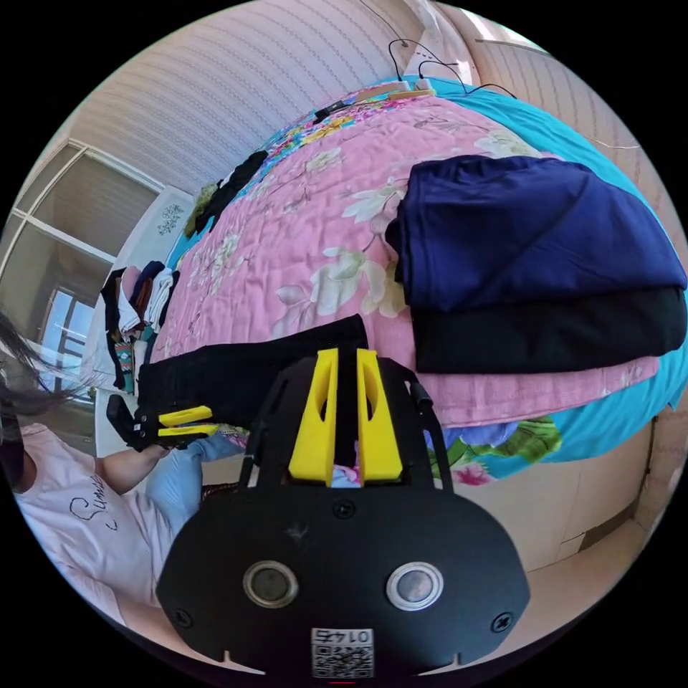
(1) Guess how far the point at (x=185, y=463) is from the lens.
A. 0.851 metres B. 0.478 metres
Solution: B.
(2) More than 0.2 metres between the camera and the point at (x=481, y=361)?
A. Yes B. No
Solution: B.
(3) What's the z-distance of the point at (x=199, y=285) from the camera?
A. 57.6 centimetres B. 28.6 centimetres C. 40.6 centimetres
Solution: A.
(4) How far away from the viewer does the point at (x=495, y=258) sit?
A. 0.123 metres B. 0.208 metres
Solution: A.
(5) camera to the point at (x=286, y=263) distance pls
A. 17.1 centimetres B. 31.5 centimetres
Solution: B.
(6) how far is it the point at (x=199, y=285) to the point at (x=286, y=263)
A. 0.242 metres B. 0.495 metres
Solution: B.
